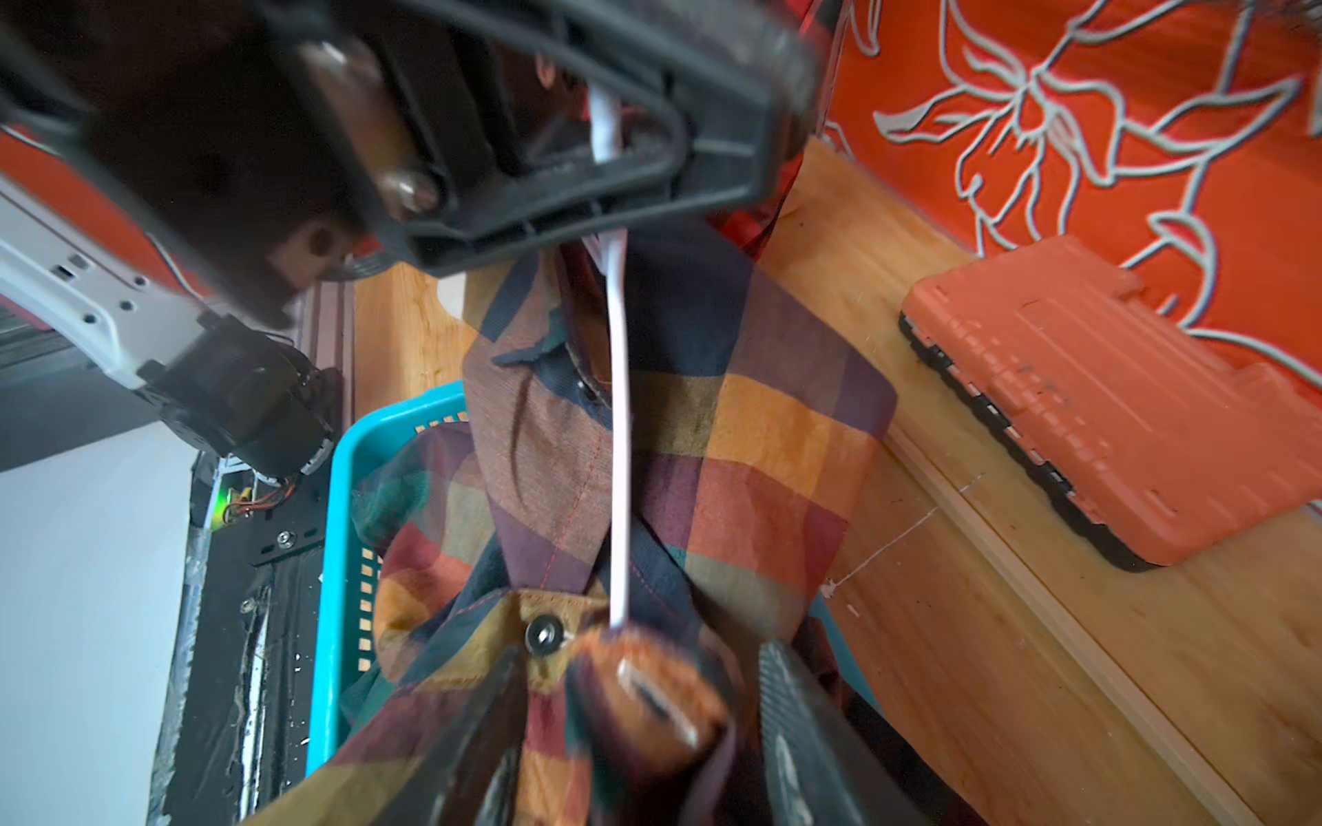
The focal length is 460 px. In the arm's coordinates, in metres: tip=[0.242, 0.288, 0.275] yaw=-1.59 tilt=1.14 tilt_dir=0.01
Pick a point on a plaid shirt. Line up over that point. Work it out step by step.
Plaid shirt: pixel (758, 430)
Spot straight below the gripper: (668, 757)
Gap right in the picture ≈ 0.037 m
Gap up in the picture ≈ 0.080 m
Picture right, in the arm's axes = (cos(yaw), sin(yaw)) = (cos(-1.59), sin(-1.59)) = (-0.019, -1.000)
Picture up, in the arm's axes = (-sin(yaw), cos(yaw)) = (1.000, -0.019)
Move = gap right * picture right + gap up * picture up = 0.037 * (-0.019, -1.000) + 0.080 * (1.000, -0.019) = (0.079, -0.039) m
New position = tip + move = (0.242, 0.288) + (0.079, -0.039) = (0.321, 0.249) m
Distance to move = sqrt(0.079^2 + (-0.039)^2) = 0.088 m
Lined up to begin with (within 0.02 m)? 0.088 >= 0.02, so no
